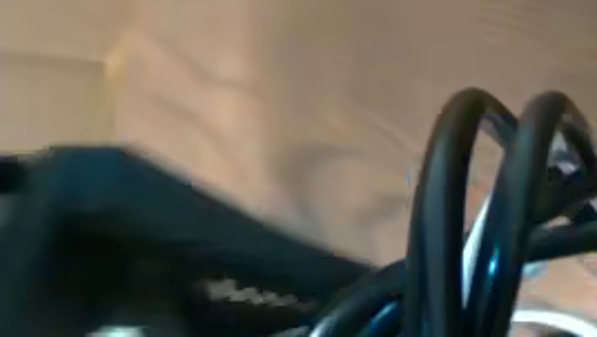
The distance from the camera to the surface at (x=1, y=141) comes out to 88.8 cm.
The image puts the surface at (x=112, y=193) at a depth of 15.2 cm.
The surface at (x=546, y=309) appears at a camera distance of 26.2 cm.
For the surface at (x=74, y=114) versus the surface at (x=553, y=36), the deeper object is the surface at (x=74, y=114).
